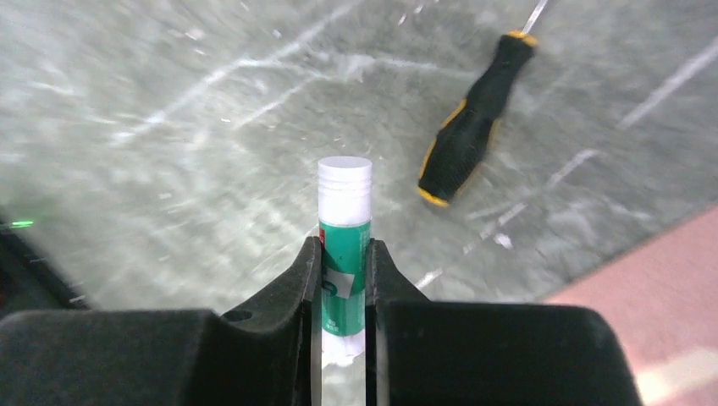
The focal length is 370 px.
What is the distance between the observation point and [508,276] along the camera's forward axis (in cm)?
20.2

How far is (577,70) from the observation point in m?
0.172

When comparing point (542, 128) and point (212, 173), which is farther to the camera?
point (212, 173)

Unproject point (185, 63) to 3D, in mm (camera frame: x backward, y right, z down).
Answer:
(-213, -105, -81)

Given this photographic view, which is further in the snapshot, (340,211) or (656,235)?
(656,235)

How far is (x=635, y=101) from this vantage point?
0.170 m

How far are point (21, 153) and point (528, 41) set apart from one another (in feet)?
1.081

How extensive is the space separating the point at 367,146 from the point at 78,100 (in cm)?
19.3

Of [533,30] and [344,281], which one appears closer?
[344,281]

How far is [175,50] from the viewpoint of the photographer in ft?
0.697

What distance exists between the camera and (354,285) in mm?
136

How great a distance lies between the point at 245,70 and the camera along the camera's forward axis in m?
0.206

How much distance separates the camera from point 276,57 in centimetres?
20.1

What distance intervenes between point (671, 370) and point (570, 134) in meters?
0.139

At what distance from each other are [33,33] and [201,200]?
0.150 metres

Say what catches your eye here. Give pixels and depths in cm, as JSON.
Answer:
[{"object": "green-and-white glue stick", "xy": [345, 254], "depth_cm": 13.3}, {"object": "black-and-yellow screwdriver", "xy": [466, 144], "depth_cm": 16.8}]

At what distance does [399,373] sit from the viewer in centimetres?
3.5

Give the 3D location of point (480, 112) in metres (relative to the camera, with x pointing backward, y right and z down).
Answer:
(-0.167, 0.052, -0.040)
